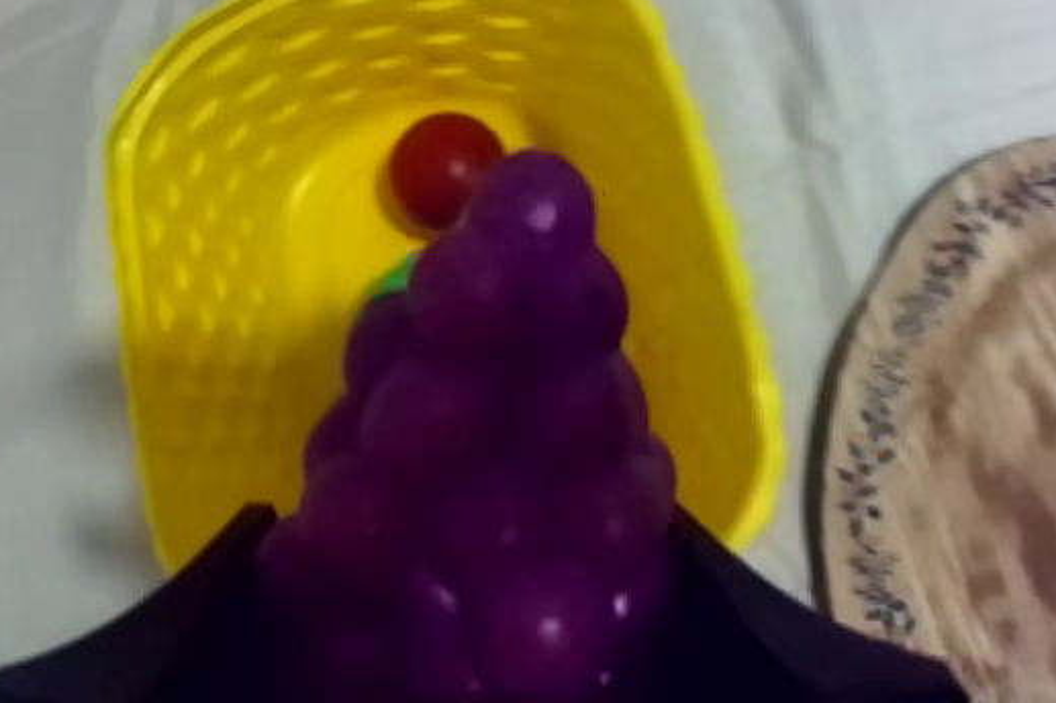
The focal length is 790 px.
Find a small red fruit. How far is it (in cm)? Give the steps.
Location: (444, 166)
Endpoints: (405, 211), (472, 116)
Span in the image = sqrt((472 - 405)**2 + (211 - 116)**2) = 116 px
Real span ~ 4.8 cm
Distance from the camera = focal length * real span / span in the image = 790 * 4.8 / 116 = 32.7 cm
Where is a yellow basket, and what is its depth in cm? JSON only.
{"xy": [225, 242], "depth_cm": 32.3}
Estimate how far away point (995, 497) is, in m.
0.28
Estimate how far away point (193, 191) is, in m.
0.30
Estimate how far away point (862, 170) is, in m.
0.32
